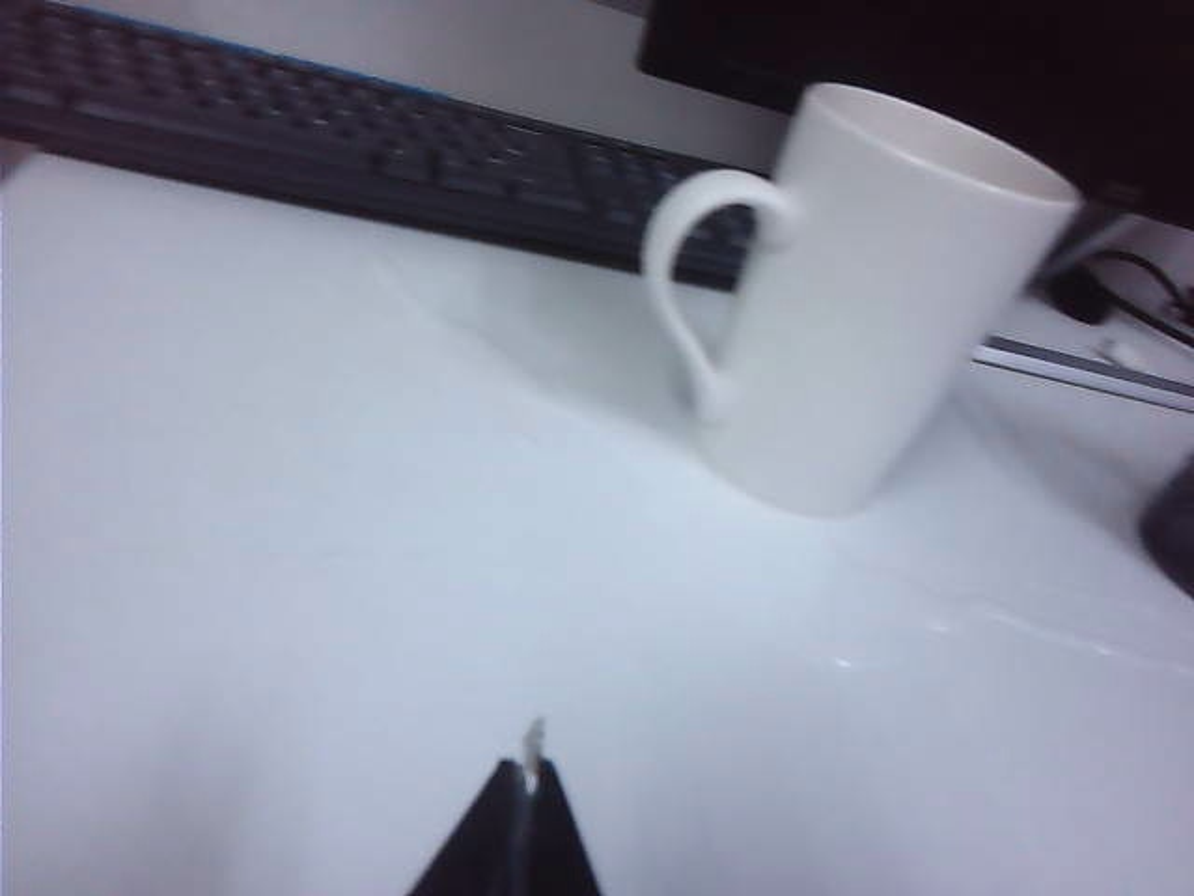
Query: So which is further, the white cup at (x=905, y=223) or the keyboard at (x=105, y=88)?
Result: Comparing the white cup at (x=905, y=223) with the keyboard at (x=105, y=88), the object at greater depth is the keyboard.
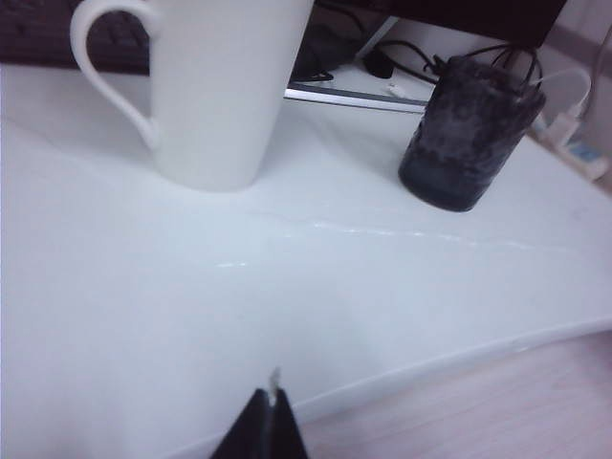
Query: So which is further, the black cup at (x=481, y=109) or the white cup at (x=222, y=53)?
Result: Comparing the black cup at (x=481, y=109) with the white cup at (x=222, y=53), the object at greater depth is the black cup.
